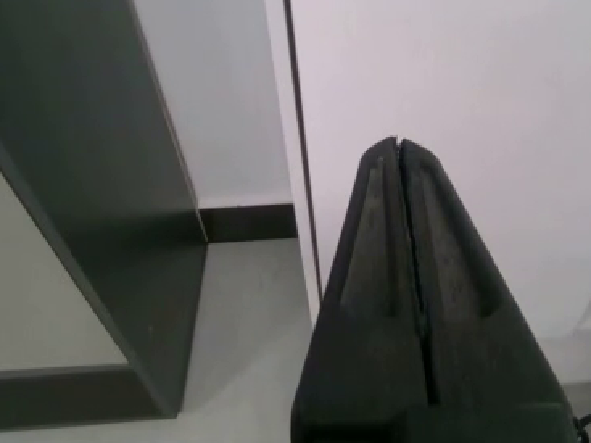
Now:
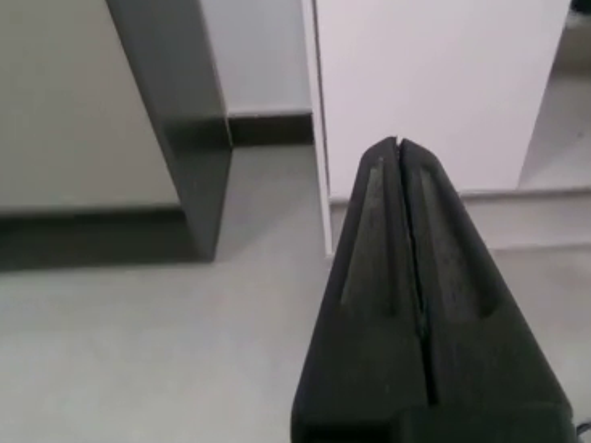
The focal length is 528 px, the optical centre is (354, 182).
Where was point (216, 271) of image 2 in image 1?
[183, 424]
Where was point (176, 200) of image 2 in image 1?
[118, 357]
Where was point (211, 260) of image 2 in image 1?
[177, 411]
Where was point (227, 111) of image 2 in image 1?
[198, 202]
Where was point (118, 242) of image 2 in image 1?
[55, 395]
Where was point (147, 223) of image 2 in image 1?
[90, 378]
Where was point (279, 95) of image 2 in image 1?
[262, 182]
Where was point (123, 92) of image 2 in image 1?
[32, 254]
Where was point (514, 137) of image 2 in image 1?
[577, 285]
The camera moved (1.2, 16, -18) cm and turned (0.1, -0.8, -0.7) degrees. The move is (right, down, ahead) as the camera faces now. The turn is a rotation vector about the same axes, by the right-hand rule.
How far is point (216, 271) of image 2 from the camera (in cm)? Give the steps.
Same point in image 1: (183, 424)
Lens distortion: small
Corrected for the turn = (183, 424) rotated by (-0.1, 0.8, 0.7) degrees = (188, 422)
Shift in y = 422 − 271 = 151 px
Pixels from centre = 422 − 182 = 240 px
Depth = (focal length × move down − pixels from centre × move ahead) ÷ shift = (528 × 16 − 240 × (-18)) ÷ 151 = (8448 − (-4320)) ÷ 151 = 12768 ÷ 151 = 84.6 cm
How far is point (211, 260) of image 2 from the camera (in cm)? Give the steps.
Same point in image 1: (177, 411)
Lens distortion: small
Corrected for the turn = (177, 411) rotated by (-0.1, 0.8, 0.7) degrees = (182, 409)
Shift in y = 409 − 260 = 149 px
Pixels from centre = 409 − 182 = 227 px
Depth = (focal length × move down − pixels from centre × move ahead) ÷ shift = (528 × 16 − 227 × (-18)) ÷ 149 = (8448 − (-4086)) ÷ 149 = 12534 ÷ 149 = 84.1 cm
